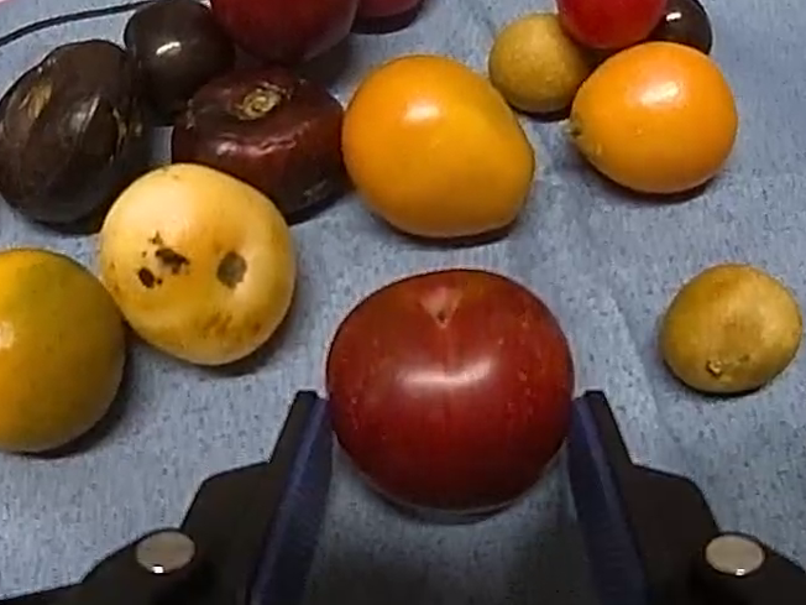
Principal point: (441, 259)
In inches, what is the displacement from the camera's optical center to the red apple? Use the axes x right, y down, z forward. (0.0, 1.0, 4.4)
